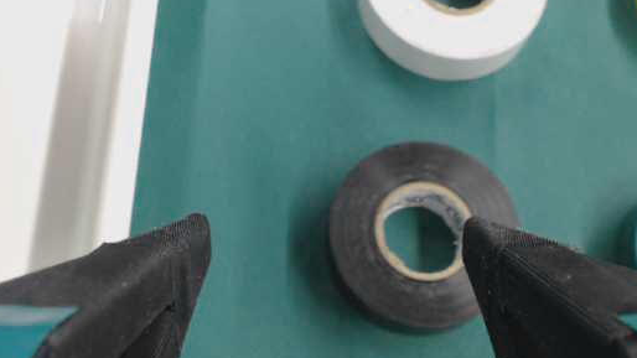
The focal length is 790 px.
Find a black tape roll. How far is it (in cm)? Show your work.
Pixel: (438, 179)
Endpoints: (378, 317), (453, 150)
Size in pixels = sqrt((453 - 378)^2 + (317 - 150)^2) = 183 px
True size ≈ 6.9 cm
Depth = focal length * true size / size in pixels = 790 * 6.9 / 183 = 29.8 cm
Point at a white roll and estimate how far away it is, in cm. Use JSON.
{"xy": [444, 42], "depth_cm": 30.8}
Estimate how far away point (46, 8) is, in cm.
31.4
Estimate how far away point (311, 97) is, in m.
0.315
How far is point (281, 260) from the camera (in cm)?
29.2
